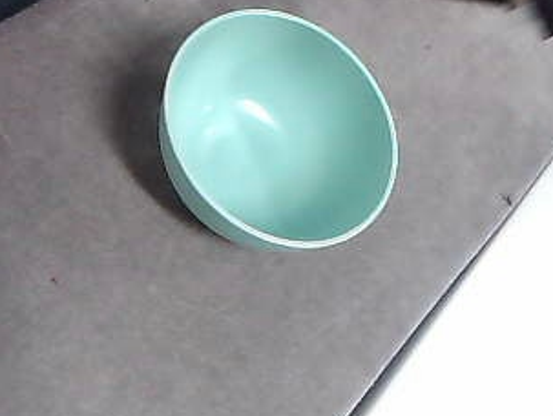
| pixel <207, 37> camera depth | 40.2 cm |
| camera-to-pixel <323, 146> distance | 44.1 cm |
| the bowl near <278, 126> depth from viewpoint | 44.9 cm |
